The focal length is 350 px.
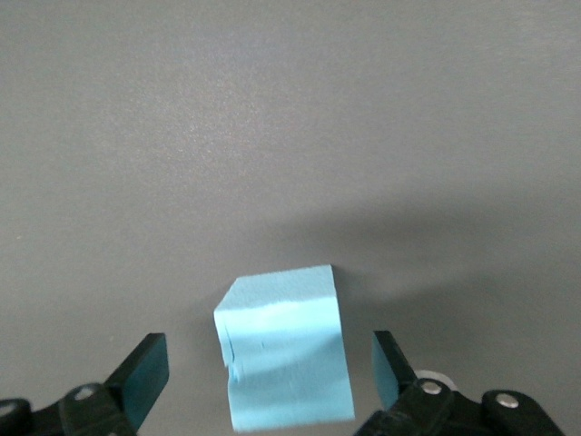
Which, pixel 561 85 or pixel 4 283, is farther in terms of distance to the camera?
pixel 4 283

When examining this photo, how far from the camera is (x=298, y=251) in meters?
0.21

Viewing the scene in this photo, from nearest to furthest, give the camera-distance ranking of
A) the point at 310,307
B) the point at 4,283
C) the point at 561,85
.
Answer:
the point at 310,307, the point at 561,85, the point at 4,283

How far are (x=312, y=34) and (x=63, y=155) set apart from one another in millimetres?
164

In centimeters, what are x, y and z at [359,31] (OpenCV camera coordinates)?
(3.7, -10.7, 19.6)

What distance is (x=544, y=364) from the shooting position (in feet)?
0.69

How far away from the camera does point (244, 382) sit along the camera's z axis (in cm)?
15.7

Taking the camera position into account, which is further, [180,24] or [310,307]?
[180,24]

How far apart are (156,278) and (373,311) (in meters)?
0.13

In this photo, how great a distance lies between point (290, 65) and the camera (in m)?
0.20

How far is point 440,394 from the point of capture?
101 millimetres

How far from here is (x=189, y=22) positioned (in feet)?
0.66

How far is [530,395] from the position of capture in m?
0.21

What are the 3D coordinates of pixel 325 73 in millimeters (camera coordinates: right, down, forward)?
(18, -84, 199)

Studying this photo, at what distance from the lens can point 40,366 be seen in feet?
0.74

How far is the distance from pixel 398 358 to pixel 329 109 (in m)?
0.14

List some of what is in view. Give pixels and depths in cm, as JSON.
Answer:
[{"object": "blue block", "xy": [286, 350], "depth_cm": 15.5}]

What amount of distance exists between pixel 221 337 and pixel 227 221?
2.96 inches
